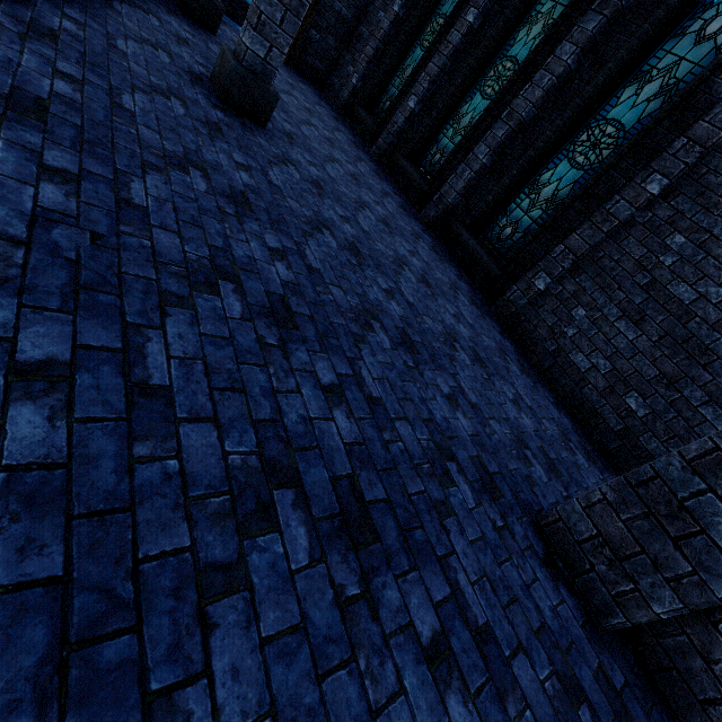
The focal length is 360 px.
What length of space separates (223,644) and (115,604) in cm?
38

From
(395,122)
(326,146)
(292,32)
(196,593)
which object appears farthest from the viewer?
(395,122)

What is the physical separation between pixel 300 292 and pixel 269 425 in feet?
4.65

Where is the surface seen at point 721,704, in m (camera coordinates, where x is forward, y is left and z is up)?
(2.33, -2.33, -2.22)

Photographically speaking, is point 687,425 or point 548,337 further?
point 548,337

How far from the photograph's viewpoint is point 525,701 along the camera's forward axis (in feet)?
6.03

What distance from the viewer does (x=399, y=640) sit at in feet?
5.36

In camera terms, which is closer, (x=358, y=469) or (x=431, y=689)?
(x=431, y=689)

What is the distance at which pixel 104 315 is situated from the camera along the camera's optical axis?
5.76 feet

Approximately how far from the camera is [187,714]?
3.54 feet

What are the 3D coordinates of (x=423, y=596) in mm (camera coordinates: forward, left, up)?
(1862, -323, -1213)

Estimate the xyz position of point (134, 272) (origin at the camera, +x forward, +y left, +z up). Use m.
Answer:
(2.04, 1.28, 0.50)

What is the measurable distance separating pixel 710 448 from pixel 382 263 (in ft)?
12.0

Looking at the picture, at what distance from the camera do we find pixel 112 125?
9.40ft

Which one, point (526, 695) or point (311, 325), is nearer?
point (526, 695)

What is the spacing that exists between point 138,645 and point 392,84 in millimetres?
12831

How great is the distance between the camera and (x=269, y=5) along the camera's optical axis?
4.36 metres

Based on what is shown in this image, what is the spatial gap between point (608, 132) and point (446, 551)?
24.7 ft

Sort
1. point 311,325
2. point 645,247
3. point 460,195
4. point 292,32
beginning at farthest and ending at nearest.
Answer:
point 460,195 → point 645,247 → point 292,32 → point 311,325

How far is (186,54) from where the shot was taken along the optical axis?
5.32 meters

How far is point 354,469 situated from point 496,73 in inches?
376

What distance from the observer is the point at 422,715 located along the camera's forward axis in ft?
4.88

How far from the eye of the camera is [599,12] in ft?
19.9
